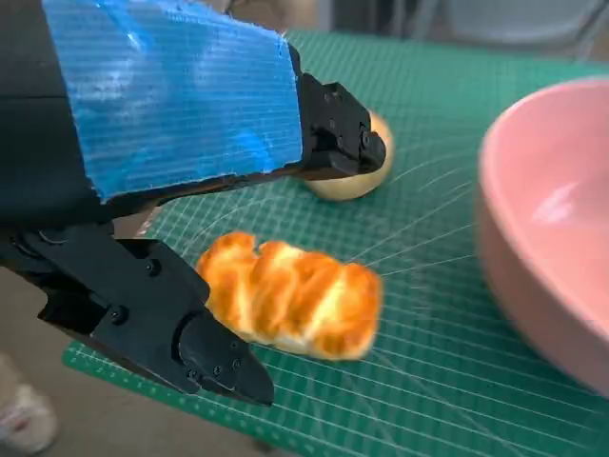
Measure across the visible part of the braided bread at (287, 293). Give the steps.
Real size: about 5.6 cm
Opposite edges: (274, 346), (299, 249)
Size in the image = sqrt((299 - 274)^2 + (346 - 249)^2) = 100 px
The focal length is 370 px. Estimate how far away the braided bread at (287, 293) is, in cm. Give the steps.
Depth = focal length * real size / size in the image = 370 * 5.6 / 100 = 20.7 cm
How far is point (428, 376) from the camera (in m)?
0.210
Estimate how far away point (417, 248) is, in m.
0.259
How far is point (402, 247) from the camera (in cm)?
26.1
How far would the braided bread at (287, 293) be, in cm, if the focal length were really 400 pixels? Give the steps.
Depth = focal length * real size / size in the image = 400 * 5.6 / 100 = 22.4 cm
